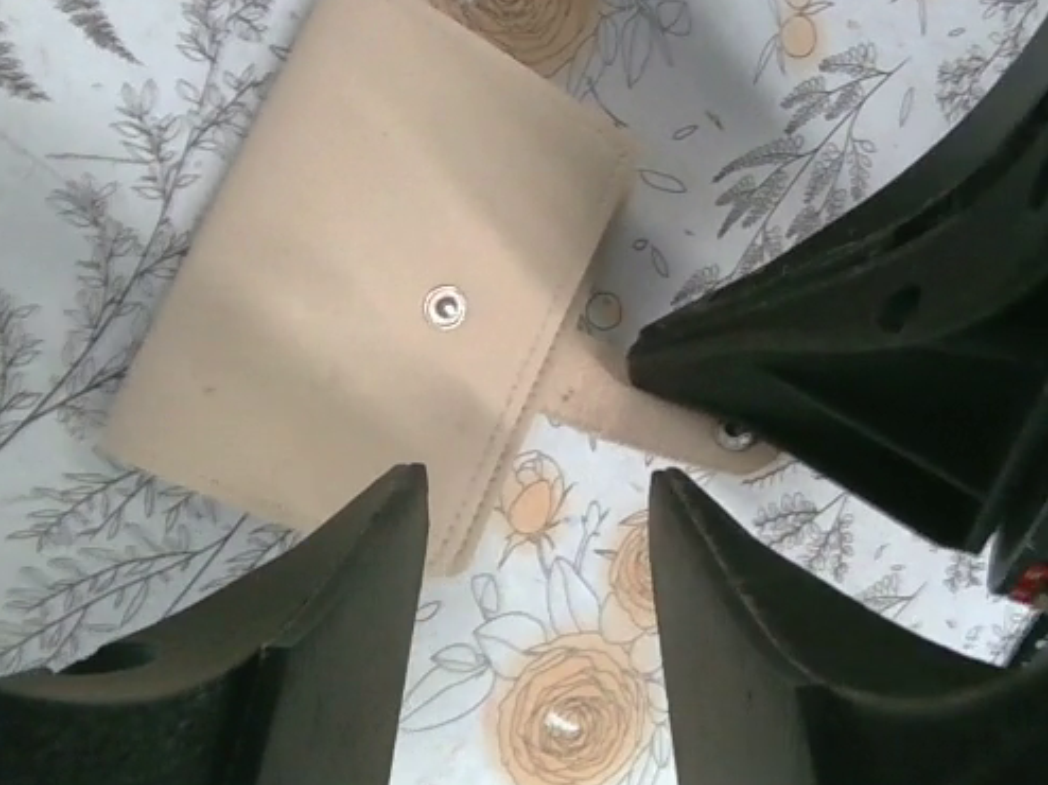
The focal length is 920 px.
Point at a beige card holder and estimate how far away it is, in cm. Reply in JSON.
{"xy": [363, 346], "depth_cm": 18.3}
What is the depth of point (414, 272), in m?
0.19
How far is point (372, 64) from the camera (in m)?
0.18
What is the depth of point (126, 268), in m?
0.18
